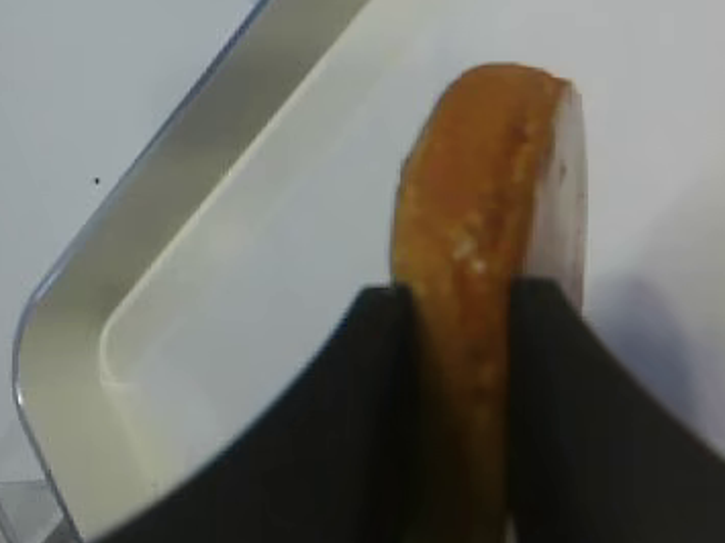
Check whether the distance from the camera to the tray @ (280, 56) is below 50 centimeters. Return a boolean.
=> True
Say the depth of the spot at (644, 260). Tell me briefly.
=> The spot at (644, 260) has a depth from the camera of 23.3 centimeters.
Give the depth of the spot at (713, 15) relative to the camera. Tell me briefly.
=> The spot at (713, 15) sits 22.3 centimeters from the camera.
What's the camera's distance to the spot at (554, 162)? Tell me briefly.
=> From the lens, the spot at (554, 162) is about 13.4 centimeters away.
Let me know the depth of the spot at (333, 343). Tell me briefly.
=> The spot at (333, 343) lies at roughly 10.2 centimeters from the camera.
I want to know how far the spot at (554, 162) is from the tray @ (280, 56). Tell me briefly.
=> Straight-line distance, the spot at (554, 162) to the tray @ (280, 56): 16.5 centimeters.
